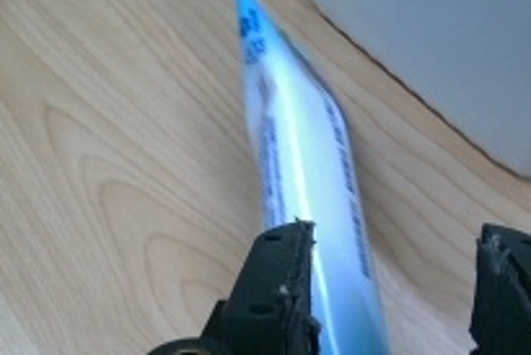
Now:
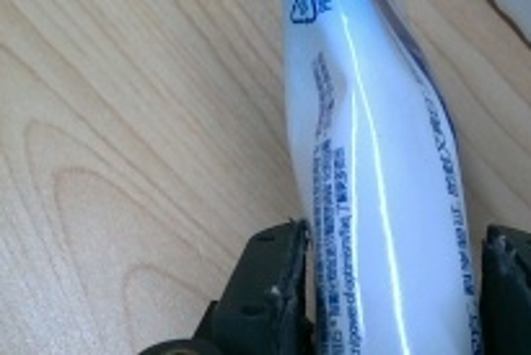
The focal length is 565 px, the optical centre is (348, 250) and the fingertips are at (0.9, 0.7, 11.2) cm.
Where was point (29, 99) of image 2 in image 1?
[84, 144]
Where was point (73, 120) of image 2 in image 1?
[112, 153]
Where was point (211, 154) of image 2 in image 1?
[203, 167]
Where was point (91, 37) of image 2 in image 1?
[124, 106]
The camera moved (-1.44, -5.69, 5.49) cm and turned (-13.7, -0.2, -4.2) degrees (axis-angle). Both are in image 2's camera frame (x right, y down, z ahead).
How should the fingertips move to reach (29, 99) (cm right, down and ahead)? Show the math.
Match in image 1: (84, 144)
Lens distortion: small
Without the rotation = (84, 144) rotated by (13.7, 0.2, 4.2) degrees = (79, -26)
Shift in y = -26 - 99 = -125 px
Pixels from centre = -26 - 250 = -276 px
Depth = (focal length * move down - pixels from centre * move ahead) / shift = (565 * (-5.69) - (-276) * 5.49) / (-125) = (-3214.85 - (-1515.24)) / (-125) = -1699.61 / (-125) = 13.6 cm
Right of the camera = (x - centre x) * depth / focal length = (29 - 348) * 13.6 / 565 = -7.7 cm
Down from the camera = (y - centre y) * depth / focal length = (99 - 250) * 13.6 / 565 = -3.6 cm
From the fingertips = (right, down, depth) - fingertips = (-7.7, -3.6, 13.6) - (0.9, 0.7, 11.2) = (-8.6, -4.3, 2.4) cm
Is that point where the fingertips would close? no
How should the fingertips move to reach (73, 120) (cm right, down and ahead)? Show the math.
Match in image 1: (112, 153)
Lens distortion: small
Without the rotation = (112, 153) rotated by (13.7, 0.2, 4.2) degrees = (110, -14)
Shift in y = -14 - 120 = -134 px
Pixels from centre = -14 - 250 = -264 px
Depth = (focal length * move down - pixels from centre * move ahead) / shift = (565 * (-5.69) - (-264) * 5.49) / (-134) = (-3214.85 - (-1449.36)) / (-134) = -1765.49 / (-134) = 13.2 cm
Right of the camera = (x - centre x) * depth / focal length = (73 - 348) * 13.2 / 565 = -6.4 cm
Down from the camera = (y - centre y) * depth / focal length = (120 - 250) * 13.2 / 565 = -3.0 cm
From the fingertips = (right, down, depth) - fingertips = (-6.4, -3.0, 13.2) - (0.9, 0.7, 11.2) = (-7.3, -3.7, 2.0) cm
Is that point where the fingertips would close? no
